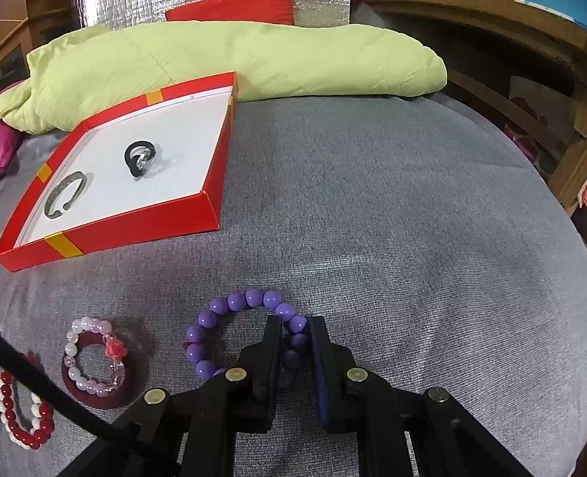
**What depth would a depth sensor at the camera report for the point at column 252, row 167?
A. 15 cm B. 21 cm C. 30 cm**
B

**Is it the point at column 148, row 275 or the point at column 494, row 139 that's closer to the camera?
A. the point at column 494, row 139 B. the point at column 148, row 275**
B

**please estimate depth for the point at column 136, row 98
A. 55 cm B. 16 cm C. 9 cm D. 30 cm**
D

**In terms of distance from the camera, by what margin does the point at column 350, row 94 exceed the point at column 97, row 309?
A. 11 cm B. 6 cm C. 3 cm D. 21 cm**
D

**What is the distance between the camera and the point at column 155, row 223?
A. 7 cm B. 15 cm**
B

